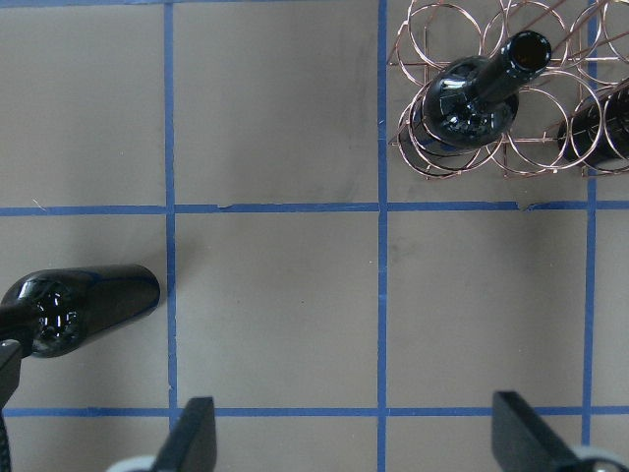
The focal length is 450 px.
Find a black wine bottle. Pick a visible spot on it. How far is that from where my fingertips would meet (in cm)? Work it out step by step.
Where the fingertips would meet: pixel (351, 403), depth ≈ 16.0 cm
Black wine bottle: pixel (53, 309), depth ≈ 35.1 cm
Forward = object depth - fingertip depth = 35.1 - 16.0 = 19.1 cm
Right of the fingertips ≈ -21.8 cm
Down from the fingertips ≈ -0.1 cm
Distance = √(forward² + right² + down²) = √(19.1² + (-21.8)² + (-0.1)²) = 29.0 cm
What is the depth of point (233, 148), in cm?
52.1
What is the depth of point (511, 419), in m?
0.131
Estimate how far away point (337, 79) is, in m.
0.516
